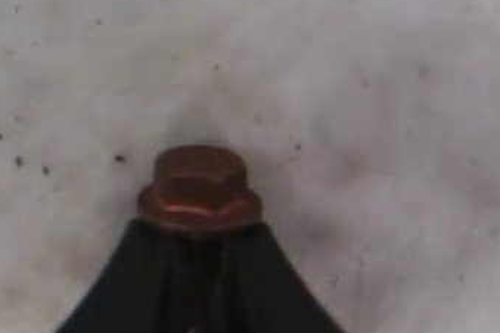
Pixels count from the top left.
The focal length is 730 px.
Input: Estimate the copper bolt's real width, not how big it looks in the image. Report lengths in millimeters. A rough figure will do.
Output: Something like 18 mm.
